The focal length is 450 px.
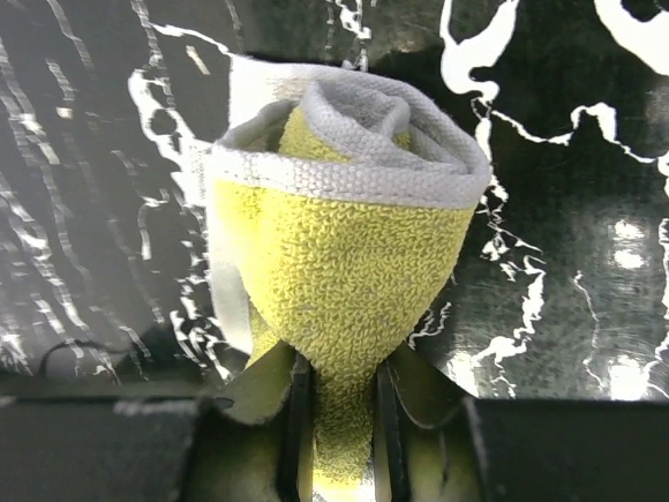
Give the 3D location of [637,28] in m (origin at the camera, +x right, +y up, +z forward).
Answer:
(0.072, 0.053, 0.105)

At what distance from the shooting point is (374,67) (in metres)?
0.138

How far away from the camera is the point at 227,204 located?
0.099 metres

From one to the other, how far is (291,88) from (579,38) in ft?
0.276

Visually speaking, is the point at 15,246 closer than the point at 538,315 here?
No

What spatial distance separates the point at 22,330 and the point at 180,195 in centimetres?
26.2

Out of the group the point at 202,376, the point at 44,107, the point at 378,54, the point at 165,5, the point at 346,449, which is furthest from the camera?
the point at 202,376

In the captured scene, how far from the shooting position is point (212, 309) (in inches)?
9.28

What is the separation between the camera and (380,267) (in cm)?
8.8

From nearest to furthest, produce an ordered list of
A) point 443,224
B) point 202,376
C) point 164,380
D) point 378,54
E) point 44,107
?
1. point 443,224
2. point 378,54
3. point 44,107
4. point 202,376
5. point 164,380

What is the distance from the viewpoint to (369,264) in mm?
88

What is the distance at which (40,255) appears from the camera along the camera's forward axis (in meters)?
0.293

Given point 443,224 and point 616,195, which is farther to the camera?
point 616,195

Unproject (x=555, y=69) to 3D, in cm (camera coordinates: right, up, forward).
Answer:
(5.8, 4.7, 11.6)

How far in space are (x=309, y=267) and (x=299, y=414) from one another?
0.028 meters

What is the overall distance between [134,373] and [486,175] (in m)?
0.296

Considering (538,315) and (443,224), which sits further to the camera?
(538,315)

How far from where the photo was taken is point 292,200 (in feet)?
0.284

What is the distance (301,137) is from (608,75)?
0.079 metres

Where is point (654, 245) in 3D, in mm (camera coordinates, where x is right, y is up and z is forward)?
(91, 2, 124)

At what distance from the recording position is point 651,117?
11.1 cm

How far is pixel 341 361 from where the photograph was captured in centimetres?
9.7

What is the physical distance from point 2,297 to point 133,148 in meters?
0.238
